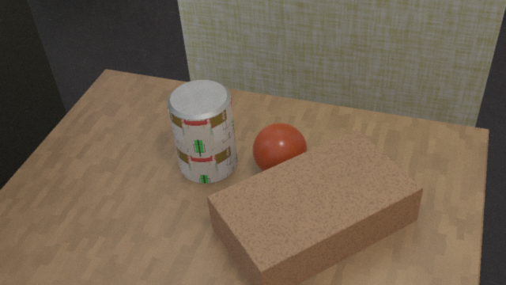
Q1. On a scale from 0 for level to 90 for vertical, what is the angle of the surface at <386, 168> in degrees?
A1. 0°

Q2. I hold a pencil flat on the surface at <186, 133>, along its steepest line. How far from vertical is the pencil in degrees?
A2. 0°

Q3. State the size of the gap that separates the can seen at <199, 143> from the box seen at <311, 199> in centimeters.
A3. 5.8 cm

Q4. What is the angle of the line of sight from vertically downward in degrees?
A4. 48°

